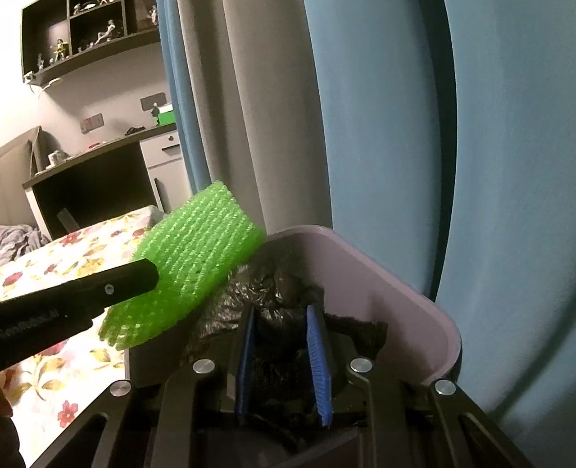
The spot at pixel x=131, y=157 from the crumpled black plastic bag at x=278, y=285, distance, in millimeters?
My estimate is 1456 millimeters.
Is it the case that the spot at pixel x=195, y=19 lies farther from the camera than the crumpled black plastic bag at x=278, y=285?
Yes
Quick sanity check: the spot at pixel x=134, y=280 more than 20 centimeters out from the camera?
No
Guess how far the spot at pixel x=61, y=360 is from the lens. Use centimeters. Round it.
Maybe 21 centimeters.
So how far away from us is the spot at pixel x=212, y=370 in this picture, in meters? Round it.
Maybe 0.07 meters.
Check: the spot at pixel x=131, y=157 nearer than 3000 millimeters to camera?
Yes
